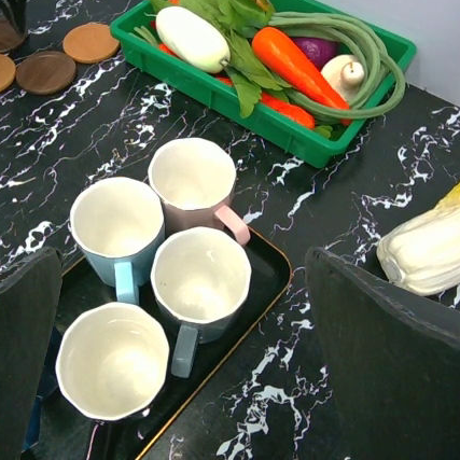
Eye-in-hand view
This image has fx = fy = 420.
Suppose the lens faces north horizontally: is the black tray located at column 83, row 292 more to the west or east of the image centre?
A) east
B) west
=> B
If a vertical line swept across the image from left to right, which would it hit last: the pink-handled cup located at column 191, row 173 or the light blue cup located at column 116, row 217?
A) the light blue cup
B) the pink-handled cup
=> B
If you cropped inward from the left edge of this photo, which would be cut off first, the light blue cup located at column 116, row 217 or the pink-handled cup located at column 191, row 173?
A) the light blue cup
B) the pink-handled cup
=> A
